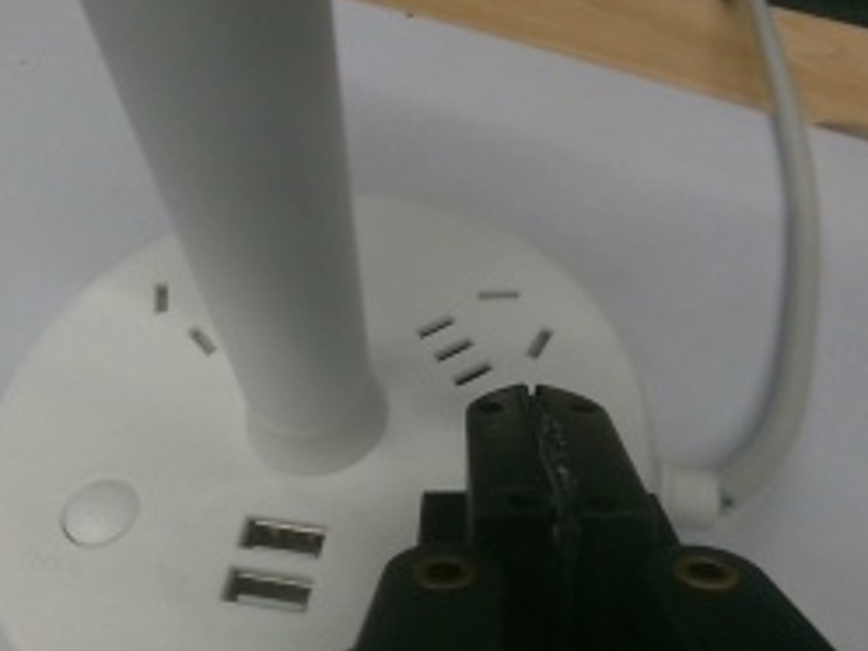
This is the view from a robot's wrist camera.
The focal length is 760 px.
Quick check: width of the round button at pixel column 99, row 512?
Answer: 1.3 centimetres.
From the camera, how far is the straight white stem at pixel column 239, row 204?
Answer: 8.2 centimetres.
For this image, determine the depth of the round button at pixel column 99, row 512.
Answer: 12.3 centimetres.
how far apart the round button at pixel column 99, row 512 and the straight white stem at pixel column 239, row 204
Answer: 6.6 centimetres.
